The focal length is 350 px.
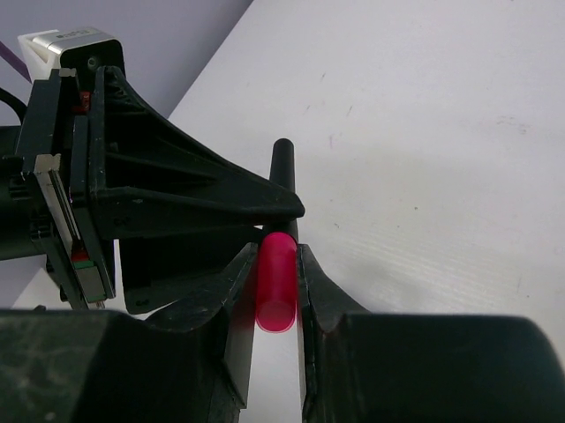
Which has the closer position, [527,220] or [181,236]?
[181,236]

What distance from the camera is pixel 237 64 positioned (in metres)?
0.612

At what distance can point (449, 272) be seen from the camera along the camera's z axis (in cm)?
27.4

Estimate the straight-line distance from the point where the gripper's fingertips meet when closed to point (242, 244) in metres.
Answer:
0.023

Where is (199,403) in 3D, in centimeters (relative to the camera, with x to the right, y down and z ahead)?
(-1.9, 4.0, 7.0)

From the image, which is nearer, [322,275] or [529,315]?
[322,275]

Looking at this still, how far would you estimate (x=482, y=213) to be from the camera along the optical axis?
0.284 m

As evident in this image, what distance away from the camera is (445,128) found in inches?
13.40

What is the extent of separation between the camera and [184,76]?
70.1 centimetres

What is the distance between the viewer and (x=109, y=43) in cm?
20.2

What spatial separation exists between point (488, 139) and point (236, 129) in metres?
0.335

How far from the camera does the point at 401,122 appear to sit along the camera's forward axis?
37.0 cm

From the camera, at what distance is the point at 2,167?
12.4 centimetres

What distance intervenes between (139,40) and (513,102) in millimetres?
605

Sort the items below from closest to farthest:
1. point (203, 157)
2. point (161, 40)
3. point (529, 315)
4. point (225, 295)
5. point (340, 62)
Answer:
point (225, 295), point (203, 157), point (529, 315), point (340, 62), point (161, 40)

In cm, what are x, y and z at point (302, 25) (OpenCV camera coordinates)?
(2.0, -30.4, 56.8)

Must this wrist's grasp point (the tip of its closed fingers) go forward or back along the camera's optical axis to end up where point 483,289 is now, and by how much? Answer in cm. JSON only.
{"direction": "forward", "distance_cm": 10.8}

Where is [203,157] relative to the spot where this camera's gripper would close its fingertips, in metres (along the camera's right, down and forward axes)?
(-0.033, -0.042, 0.006)

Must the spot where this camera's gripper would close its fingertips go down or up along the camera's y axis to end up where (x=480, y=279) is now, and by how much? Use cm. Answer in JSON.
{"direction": "down", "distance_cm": 3.5}

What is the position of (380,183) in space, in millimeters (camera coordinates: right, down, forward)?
(90, -25, 346)

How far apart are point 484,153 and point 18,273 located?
2.292 ft

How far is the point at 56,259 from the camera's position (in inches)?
4.70

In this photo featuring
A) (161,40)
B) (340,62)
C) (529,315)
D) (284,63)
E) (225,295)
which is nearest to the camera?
(225,295)

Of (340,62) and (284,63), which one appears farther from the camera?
(284,63)

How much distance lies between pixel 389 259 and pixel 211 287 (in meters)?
0.236

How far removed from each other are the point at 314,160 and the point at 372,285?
0.546ft

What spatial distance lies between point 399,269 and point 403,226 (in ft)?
0.131
